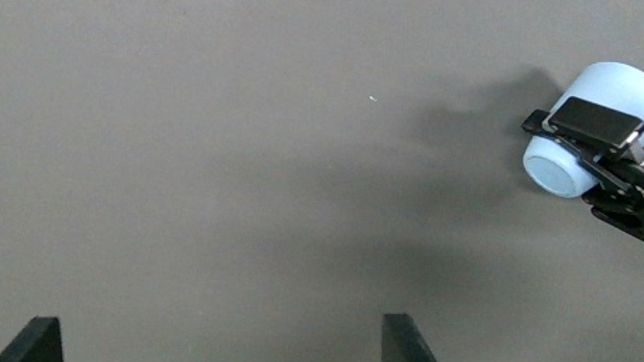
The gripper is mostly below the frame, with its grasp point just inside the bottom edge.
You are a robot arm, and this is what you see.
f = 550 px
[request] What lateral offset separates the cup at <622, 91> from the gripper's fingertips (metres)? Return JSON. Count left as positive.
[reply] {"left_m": -0.302}
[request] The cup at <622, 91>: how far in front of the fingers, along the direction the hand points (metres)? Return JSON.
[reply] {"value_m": 0.281}
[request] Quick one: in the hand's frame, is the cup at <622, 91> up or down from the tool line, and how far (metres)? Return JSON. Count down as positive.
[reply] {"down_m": -0.080}
